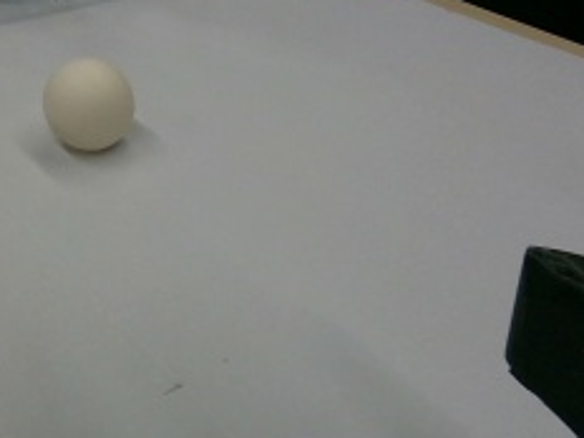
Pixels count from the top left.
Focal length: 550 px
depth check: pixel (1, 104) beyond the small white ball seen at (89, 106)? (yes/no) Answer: Yes.
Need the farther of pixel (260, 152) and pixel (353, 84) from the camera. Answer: Pixel (353, 84).
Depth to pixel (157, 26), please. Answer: Approximately 349 mm.
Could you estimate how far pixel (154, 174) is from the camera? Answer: Approximately 232 mm.
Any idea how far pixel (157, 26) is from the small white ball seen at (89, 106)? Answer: Approximately 154 mm.
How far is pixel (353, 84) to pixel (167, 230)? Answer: Approximately 168 mm.
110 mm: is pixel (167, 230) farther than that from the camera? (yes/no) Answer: Yes.
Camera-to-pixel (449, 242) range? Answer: Approximately 234 mm.
